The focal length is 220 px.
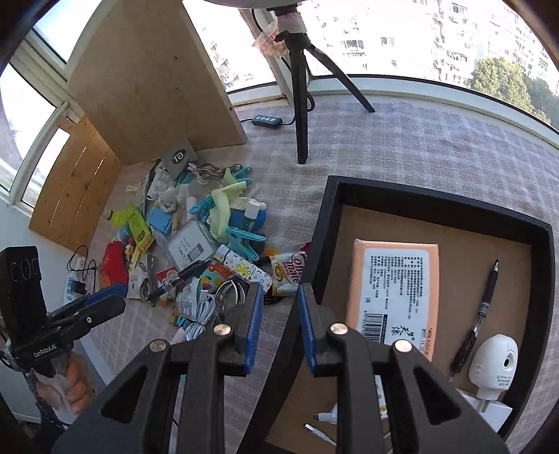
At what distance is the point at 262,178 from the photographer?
32.7 centimetres

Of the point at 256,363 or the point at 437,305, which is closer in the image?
the point at 437,305

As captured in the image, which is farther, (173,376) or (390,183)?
(390,183)

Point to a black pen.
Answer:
(483, 311)

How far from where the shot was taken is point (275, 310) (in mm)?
246

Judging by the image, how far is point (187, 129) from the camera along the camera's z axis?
0.379m

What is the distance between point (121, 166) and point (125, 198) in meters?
0.221

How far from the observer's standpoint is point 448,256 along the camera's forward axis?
191 millimetres

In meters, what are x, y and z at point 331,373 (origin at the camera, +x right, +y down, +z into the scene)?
(0.018, 0.050, 0.064)

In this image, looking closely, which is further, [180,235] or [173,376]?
[180,235]

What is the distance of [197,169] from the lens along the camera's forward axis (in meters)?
0.345

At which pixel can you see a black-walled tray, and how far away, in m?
(436,200), 0.181 m

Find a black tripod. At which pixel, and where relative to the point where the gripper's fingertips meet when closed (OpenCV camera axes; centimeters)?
[300,104], offset (2.5, -20.7, 11.8)

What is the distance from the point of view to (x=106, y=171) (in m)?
0.557

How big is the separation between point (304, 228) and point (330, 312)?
0.615 feet

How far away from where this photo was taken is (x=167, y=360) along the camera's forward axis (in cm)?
6.1

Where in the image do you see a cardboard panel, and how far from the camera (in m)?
(149, 80), 0.279 m

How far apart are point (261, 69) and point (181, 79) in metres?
0.184

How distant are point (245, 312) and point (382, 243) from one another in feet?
0.463

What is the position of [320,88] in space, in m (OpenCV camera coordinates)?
(0.079, -0.283, 0.349)

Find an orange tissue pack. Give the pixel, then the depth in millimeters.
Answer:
(394, 290), 162 millimeters

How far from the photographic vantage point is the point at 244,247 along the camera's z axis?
0.258m
